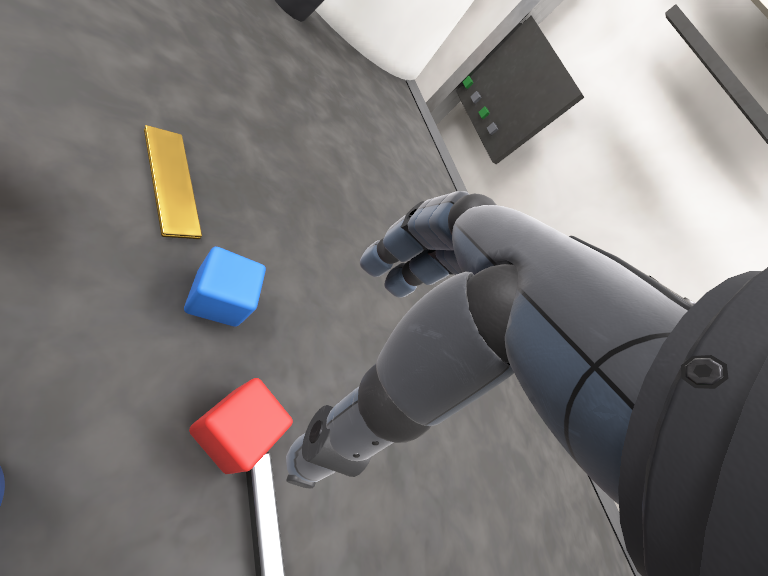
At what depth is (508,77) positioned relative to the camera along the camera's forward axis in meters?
1.978

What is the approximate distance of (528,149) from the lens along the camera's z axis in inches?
84.37

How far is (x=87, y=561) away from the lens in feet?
0.651

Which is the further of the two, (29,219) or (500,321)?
(29,219)

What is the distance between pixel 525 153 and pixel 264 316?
7.525 ft

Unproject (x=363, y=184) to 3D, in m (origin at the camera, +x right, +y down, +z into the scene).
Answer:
(-0.036, -0.182, 0.572)

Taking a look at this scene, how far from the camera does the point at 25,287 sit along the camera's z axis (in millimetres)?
232

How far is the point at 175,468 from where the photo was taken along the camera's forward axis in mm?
244

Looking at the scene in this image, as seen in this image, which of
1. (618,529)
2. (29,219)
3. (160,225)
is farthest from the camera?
(618,529)

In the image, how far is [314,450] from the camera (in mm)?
99

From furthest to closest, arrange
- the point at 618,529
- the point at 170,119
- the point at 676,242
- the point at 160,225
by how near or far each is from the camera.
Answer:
the point at 676,242, the point at 618,529, the point at 170,119, the point at 160,225

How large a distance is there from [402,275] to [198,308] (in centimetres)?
20.2

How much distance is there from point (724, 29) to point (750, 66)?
0.223m

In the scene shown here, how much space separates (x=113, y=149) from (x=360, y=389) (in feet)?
1.223

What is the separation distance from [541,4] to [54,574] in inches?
103.99

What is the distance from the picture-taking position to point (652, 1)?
169.2 centimetres

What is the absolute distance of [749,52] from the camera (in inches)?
57.89

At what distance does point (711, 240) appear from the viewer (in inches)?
61.98

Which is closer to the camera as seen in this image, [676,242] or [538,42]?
[676,242]

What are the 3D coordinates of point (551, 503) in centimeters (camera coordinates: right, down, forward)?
(27.6, 35.5, 53.8)

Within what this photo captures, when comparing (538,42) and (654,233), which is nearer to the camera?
(654,233)

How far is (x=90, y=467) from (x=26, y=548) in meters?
0.043

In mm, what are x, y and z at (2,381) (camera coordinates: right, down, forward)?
(-241, 59, 206)
